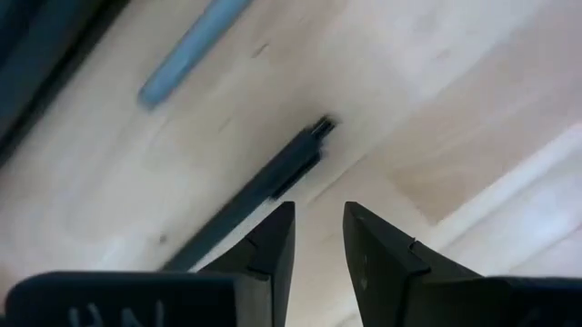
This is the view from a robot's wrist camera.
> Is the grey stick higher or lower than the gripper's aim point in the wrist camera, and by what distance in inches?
up by 2.3 inches
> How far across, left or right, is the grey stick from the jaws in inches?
left by 1.8 inches
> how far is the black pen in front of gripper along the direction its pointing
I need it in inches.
0.6 inches
